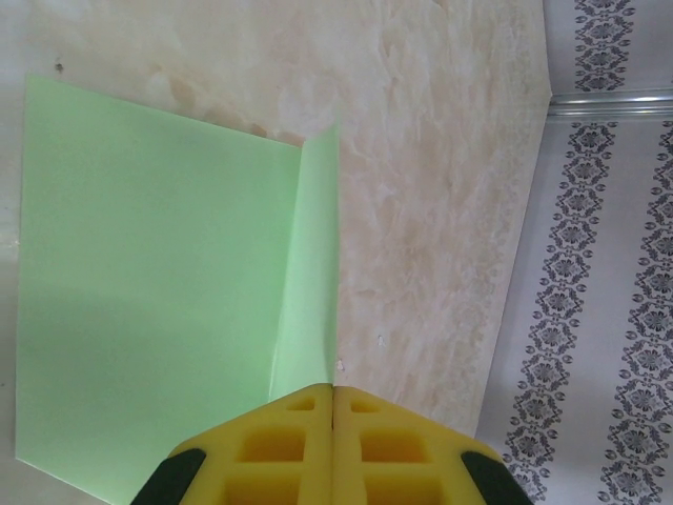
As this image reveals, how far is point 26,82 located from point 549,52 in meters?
0.754

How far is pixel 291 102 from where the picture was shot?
6.89 inches

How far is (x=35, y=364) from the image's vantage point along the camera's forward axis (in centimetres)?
10.8

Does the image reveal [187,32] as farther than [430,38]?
No

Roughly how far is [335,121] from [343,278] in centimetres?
8.4

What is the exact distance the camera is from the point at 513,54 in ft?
1.545

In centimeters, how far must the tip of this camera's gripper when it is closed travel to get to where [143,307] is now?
7.2

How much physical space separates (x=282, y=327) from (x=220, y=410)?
42mm

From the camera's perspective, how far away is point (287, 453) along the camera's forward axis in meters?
0.073

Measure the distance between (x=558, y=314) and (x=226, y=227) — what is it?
2.241 feet

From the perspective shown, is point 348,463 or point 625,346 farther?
point 625,346

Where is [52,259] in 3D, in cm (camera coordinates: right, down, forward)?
(-7.3, 0.1, 10.8)

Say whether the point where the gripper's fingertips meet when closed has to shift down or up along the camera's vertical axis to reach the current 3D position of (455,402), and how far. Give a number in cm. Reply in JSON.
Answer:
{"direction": "down", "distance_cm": 14.4}

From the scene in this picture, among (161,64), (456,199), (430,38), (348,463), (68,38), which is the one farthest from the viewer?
(456,199)

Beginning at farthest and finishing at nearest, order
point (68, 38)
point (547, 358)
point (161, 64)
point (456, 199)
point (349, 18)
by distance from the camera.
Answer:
point (547, 358) → point (456, 199) → point (349, 18) → point (161, 64) → point (68, 38)

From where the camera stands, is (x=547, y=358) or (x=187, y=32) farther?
(x=547, y=358)

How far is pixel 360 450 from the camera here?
0.065 metres

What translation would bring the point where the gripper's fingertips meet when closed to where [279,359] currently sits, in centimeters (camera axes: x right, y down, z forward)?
(-2.3, 1.1, 8.7)

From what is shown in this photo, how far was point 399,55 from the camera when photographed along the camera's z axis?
24.6cm

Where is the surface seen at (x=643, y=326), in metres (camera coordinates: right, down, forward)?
(0.476, 0.107, 0.621)

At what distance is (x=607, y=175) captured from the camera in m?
0.703

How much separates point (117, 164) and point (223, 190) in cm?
4.0

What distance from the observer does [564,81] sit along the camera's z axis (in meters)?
0.706

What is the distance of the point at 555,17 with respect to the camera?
23.22 inches

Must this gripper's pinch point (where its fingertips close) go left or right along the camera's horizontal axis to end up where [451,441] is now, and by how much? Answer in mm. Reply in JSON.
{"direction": "right", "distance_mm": 19}

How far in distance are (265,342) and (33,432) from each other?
3.38 inches

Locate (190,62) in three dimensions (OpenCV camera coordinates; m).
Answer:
(-0.045, -0.063, 0.133)
